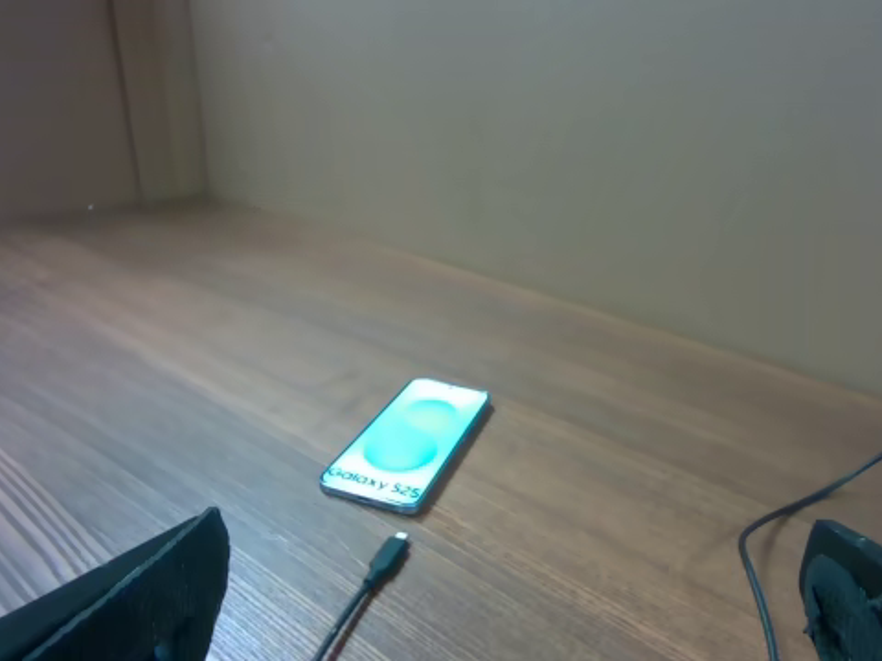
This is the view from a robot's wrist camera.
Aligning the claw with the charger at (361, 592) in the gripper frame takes 8 centimeters left and 18 centimeters down.
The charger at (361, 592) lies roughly 25 centimeters from the fingertips.
